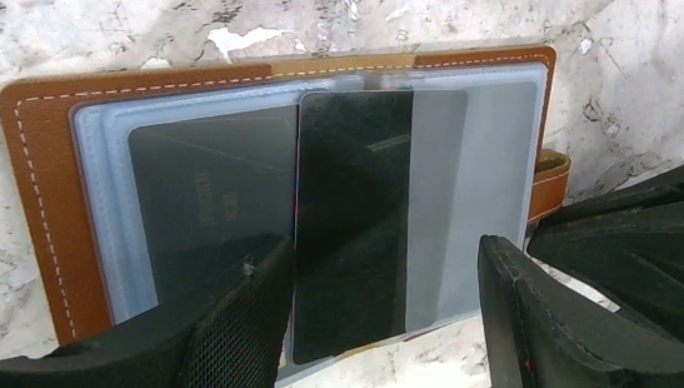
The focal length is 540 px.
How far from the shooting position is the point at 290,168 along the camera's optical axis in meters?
0.14

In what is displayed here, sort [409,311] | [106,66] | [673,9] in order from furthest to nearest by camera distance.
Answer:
[673,9] → [409,311] → [106,66]

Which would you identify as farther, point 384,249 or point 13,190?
point 384,249

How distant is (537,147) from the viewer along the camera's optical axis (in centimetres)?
19.2

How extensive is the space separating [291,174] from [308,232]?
18 millimetres

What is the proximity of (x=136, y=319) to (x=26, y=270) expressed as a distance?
0.06 m

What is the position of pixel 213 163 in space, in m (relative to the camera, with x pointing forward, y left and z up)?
(0.134, 0.030, 0.007)

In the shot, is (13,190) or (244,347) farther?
(13,190)

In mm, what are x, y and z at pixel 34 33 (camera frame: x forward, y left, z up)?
(119, 63, 33)

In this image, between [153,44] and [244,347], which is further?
[153,44]

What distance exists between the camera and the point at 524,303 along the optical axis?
0.10 meters

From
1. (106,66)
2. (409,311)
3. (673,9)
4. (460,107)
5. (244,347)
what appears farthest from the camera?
(673,9)

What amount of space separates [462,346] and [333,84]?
13.6 centimetres

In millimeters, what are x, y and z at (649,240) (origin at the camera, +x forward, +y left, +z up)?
(170, -103, -16)

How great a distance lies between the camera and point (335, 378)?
0.20m

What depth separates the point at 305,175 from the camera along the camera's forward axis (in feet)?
0.48

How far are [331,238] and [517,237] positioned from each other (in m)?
0.08

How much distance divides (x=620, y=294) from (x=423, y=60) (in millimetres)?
117

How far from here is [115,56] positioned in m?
0.13

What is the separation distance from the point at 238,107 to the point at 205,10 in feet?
0.08

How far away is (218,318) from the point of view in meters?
0.09

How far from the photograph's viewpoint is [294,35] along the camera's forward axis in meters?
0.14

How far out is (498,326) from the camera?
0.395 ft
